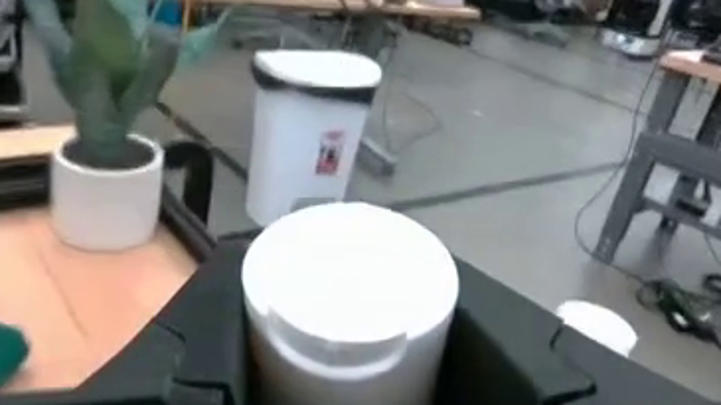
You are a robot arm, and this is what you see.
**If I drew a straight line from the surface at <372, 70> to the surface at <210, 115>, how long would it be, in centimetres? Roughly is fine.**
126

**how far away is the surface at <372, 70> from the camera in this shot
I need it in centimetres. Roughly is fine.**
228

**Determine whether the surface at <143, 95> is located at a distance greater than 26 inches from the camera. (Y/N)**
N

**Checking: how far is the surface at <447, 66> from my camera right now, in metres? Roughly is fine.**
5.20

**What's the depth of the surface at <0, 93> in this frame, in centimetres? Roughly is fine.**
201

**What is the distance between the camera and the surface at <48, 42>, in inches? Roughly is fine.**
19

